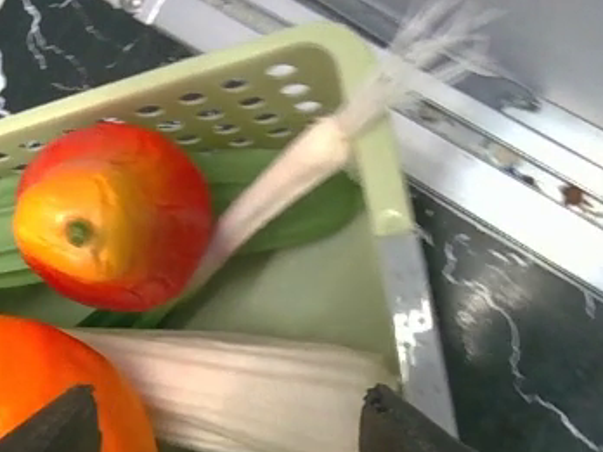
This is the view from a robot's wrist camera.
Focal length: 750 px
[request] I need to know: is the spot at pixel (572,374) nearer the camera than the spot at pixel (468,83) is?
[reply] Yes
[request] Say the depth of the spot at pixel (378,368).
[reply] Roughly 9.7 inches
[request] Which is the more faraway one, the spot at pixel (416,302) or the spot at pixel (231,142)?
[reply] The spot at pixel (231,142)
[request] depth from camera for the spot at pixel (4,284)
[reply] Roughly 10.6 inches
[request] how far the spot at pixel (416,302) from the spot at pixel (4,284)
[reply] Roughly 6.1 inches
